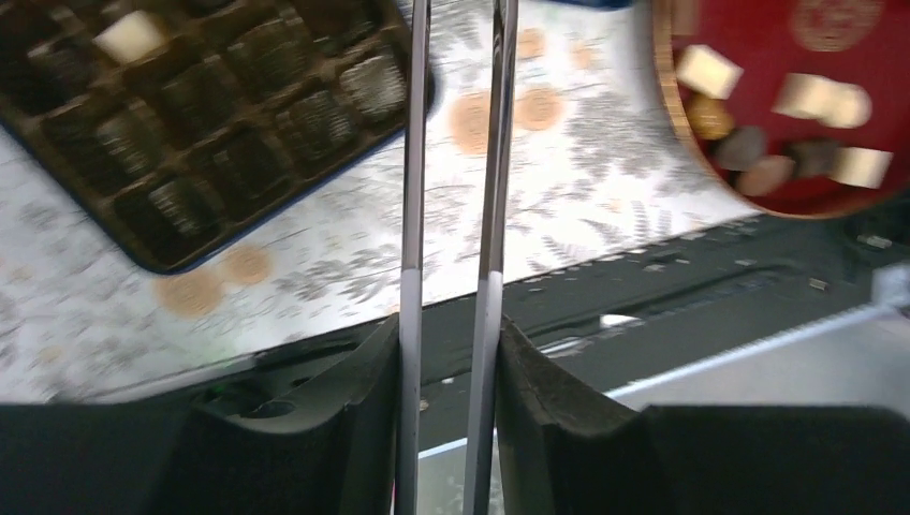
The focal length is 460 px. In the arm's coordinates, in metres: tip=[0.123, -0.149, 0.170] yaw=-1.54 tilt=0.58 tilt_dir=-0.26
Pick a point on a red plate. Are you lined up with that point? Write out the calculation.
Red plate: pixel (838, 40)
Where the gripper would land: (406, 212)
Gap right in the image: about 0.308 m
Gap up in the image: about 0.114 m
Image right, in the arm's axes = (cos(yaw), sin(yaw)) = (cos(-1.54), sin(-1.54)) = (0.031, -1.000)
Image up, in the arm's axes = (-sin(yaw), cos(yaw)) = (1.000, 0.031)
Move = gap right * image right + gap up * image up = 0.308 * (0.031, -1.000) + 0.114 * (1.000, 0.031) = (0.124, -0.304) m
Target = tip + move = (0.123, -0.149) + (0.124, -0.304) = (0.247, -0.453) m
Length of the move = sqrt(0.124^2 + (-0.304)^2) = 0.328 m
Lined up (within 0.02 m)? 0.328 >= 0.02, so no
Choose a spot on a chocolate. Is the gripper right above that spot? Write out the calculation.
Chocolate: pixel (740, 149)
Where the gripper would land: (406, 212)
Gap right in the image: about 0.229 m
Gap up in the image: about 0.040 m
Image right, in the arm's axes = (cos(yaw), sin(yaw)) = (cos(-1.54), sin(-1.54)) = (0.031, -1.000)
Image up, in the arm's axes = (-sin(yaw), cos(yaw)) = (1.000, 0.031)
Move = gap right * image right + gap up * image up = 0.229 * (0.031, -1.000) + 0.040 * (1.000, 0.031) = (0.047, -0.228) m
Target = tip + move = (0.123, -0.149) + (0.047, -0.228) = (0.170, -0.377) m
Length of the move = sqrt(0.047^2 + (-0.228)^2) = 0.233 m
Lined up (within 0.02 m)? 0.233 >= 0.02, so no
